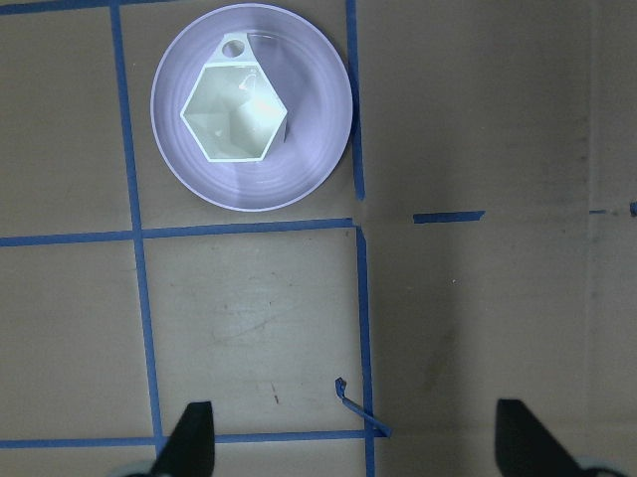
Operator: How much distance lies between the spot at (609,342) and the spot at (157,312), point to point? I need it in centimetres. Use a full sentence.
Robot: The direct distance between the spot at (609,342) and the spot at (157,312) works out to 49.2 centimetres.
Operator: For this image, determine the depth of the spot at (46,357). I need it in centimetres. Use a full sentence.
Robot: The spot at (46,357) is at a depth of 51.7 centimetres.
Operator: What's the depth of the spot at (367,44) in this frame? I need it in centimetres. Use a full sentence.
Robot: The scene depth at the spot at (367,44) is 46.3 centimetres.
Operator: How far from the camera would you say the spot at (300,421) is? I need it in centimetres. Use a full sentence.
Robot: From the viewpoint of this photo, the spot at (300,421) is 51.8 centimetres away.
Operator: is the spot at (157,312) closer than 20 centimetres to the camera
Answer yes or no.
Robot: No
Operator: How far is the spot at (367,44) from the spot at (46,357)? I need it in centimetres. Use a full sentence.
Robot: The straight-line distance between the spot at (367,44) and the spot at (46,357) is 48.9 centimetres.
